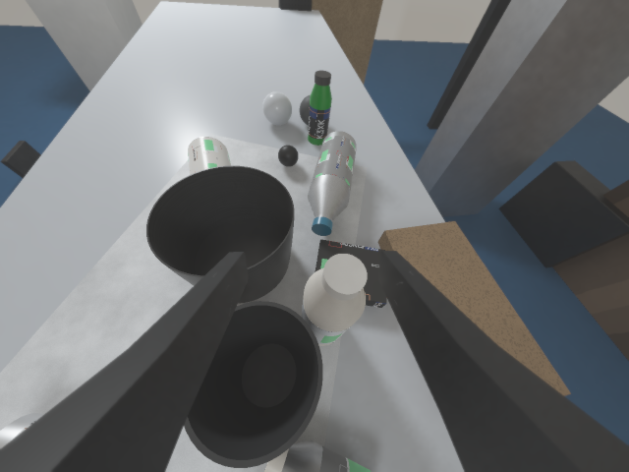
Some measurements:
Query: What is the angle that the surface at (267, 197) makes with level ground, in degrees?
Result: 86°
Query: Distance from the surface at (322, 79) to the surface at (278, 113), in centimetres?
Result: 13 cm
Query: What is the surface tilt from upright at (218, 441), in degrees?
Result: 3°
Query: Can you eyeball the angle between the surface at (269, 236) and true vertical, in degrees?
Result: 90°
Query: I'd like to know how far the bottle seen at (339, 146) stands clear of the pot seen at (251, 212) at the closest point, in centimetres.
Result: 3 cm
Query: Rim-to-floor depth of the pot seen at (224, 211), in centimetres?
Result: 10 cm
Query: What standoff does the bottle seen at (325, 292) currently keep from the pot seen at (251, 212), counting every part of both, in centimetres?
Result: 4 cm
